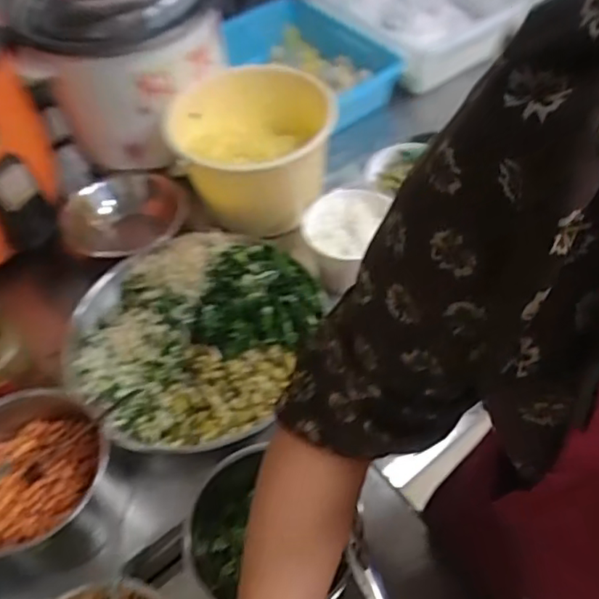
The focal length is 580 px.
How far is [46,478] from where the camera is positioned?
1.853 feet

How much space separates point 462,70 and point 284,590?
0.902 m

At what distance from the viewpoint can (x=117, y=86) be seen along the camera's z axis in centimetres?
75.7

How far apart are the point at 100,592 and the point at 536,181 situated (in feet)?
1.683

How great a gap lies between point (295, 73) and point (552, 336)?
693mm

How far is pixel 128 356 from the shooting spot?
0.672 metres

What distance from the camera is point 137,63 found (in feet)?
2.430

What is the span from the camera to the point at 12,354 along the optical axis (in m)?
0.610

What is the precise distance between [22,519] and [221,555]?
0.186 meters

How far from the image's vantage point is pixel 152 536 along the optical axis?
626 mm

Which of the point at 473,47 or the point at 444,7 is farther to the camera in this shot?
the point at 444,7

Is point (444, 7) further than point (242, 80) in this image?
Yes

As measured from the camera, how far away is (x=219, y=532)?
59.0 centimetres

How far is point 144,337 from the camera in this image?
67.5 centimetres

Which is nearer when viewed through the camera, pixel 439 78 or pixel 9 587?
pixel 9 587

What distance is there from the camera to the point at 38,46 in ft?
2.459

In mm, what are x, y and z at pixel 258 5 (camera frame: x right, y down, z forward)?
(-72, -528, 1062)

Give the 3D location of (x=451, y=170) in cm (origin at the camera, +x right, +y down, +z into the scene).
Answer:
(5.5, -4.6, 20.7)

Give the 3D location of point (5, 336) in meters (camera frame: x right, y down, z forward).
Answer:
(-0.305, 0.039, 0.612)

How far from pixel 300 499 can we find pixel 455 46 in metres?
0.823

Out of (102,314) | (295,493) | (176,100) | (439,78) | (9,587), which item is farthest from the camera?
(439,78)

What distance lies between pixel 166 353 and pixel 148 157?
0.361 meters

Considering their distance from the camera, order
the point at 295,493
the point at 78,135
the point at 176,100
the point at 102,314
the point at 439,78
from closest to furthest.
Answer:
the point at 295,493
the point at 102,314
the point at 176,100
the point at 78,135
the point at 439,78
